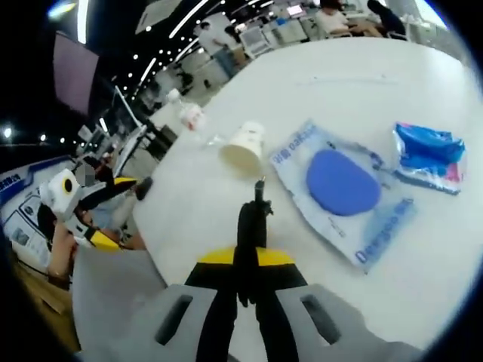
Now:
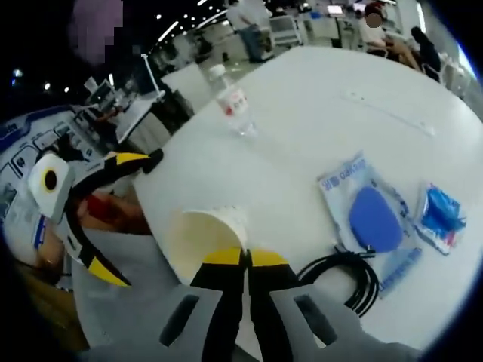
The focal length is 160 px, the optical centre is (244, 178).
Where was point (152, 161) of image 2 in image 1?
[143, 188]
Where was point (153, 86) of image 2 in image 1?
[135, 122]
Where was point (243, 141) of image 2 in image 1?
[214, 151]
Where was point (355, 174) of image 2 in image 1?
[307, 141]
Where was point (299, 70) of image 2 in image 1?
[259, 75]
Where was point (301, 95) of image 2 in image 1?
[259, 95]
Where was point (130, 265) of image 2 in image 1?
[123, 271]
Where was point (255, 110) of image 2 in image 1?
[221, 121]
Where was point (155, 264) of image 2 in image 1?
[147, 272]
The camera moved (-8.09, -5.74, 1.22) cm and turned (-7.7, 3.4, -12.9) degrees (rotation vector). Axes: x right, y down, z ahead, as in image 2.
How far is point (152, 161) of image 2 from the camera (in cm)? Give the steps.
In image 1: (143, 188)
Lens distortion: too large to triangulate
Depth ≈ 45.1 cm
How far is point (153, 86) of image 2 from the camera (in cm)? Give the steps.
In image 1: (135, 122)
Lens distortion: too large to triangulate
Depth ≈ 45.8 cm
